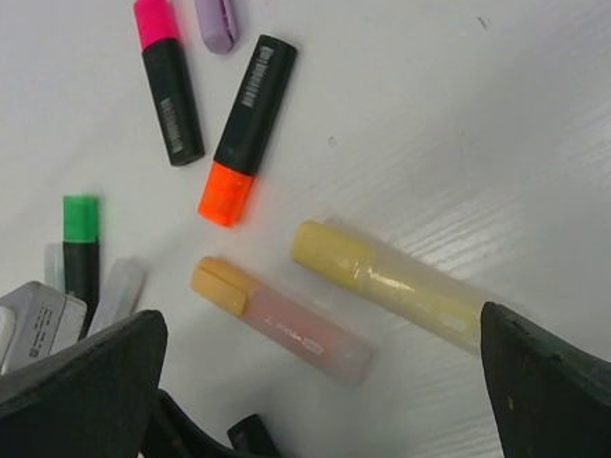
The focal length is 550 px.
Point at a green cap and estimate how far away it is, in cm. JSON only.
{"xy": [80, 208], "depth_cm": 36.9}
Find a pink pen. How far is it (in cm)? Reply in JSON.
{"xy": [326, 346], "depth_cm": 27.2}
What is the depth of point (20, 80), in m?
0.42
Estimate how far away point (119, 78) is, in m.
0.36
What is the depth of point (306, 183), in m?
0.29
